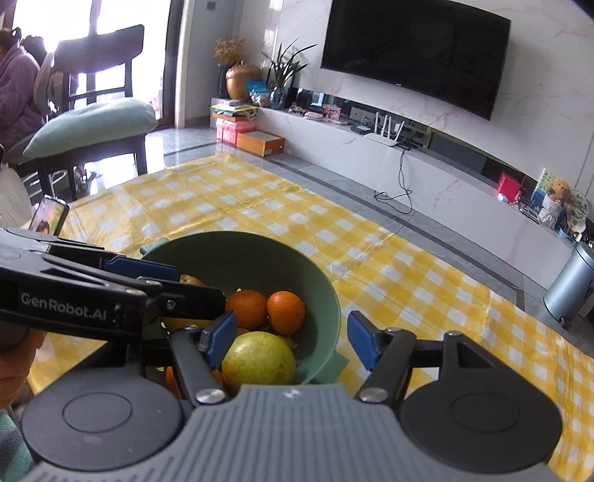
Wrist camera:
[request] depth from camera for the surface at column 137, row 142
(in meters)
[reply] 0.742 meters
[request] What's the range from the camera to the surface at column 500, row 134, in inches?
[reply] 47.3 inches
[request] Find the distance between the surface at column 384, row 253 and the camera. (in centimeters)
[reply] 44.4 centimeters
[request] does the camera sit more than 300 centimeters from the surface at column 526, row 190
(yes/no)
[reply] No
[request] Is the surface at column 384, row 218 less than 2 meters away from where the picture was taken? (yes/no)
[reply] Yes
